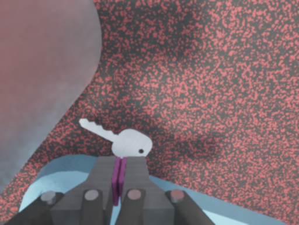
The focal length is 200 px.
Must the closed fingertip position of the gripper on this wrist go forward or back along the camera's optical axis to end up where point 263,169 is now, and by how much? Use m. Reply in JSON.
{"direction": "forward", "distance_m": 0.057}

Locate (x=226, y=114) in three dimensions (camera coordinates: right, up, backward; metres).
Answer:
(0.052, -0.001, -0.132)

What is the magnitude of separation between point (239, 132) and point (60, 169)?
0.399 feet

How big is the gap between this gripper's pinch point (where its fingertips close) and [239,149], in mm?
93

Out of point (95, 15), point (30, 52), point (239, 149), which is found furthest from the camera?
point (239, 149)

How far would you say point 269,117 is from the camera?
0.443 feet

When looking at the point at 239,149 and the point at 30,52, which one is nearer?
the point at 30,52

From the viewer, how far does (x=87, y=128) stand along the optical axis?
0.129 metres

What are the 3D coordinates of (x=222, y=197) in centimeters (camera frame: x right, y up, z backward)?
(6.0, -7.1, -16.5)

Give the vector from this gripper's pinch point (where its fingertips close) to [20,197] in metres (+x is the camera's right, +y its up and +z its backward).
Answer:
(-0.087, -0.039, -0.057)

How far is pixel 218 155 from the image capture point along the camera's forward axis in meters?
0.146

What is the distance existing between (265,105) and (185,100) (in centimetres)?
5.4

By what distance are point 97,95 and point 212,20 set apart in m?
0.078

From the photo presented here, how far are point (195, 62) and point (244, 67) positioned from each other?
0.030 meters

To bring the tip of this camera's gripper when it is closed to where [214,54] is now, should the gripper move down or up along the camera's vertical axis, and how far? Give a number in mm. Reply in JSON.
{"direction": "up", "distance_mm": 61}

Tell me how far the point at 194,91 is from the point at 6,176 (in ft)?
0.347

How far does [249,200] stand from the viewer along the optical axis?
168mm

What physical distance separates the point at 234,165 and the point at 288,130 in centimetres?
4.5

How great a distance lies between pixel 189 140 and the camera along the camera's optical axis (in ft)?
0.458

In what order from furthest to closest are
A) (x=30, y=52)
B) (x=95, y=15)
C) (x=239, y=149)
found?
(x=239, y=149)
(x=95, y=15)
(x=30, y=52)

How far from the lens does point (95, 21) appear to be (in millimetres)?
96

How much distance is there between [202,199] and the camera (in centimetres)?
15.5

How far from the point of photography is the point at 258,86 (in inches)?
4.94

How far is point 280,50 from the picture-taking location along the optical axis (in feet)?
0.382

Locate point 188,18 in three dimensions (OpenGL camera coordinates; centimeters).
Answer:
(2.1, 5.1, -10.7)

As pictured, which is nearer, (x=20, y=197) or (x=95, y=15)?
(x=95, y=15)
